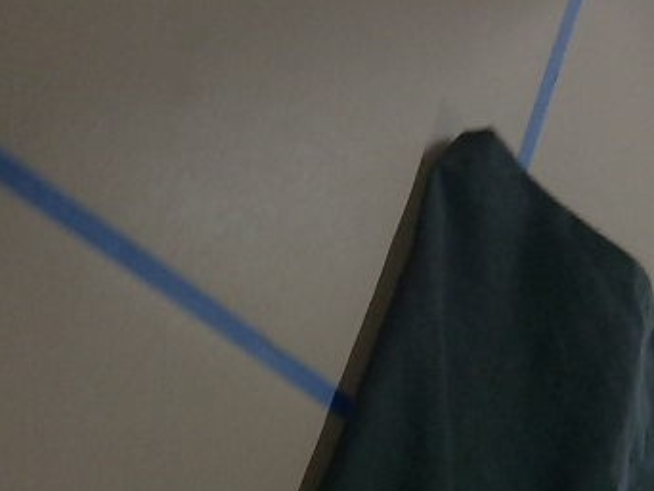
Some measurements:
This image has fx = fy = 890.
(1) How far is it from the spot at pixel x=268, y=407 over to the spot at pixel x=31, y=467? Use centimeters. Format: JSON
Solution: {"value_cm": 8.8}
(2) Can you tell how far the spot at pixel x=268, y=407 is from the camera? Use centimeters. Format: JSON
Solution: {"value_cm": 31.9}
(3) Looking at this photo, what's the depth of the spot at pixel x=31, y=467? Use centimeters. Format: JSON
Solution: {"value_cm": 25.9}
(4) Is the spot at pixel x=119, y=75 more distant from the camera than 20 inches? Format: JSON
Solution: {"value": false}
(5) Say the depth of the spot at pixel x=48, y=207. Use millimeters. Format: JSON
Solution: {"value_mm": 279}
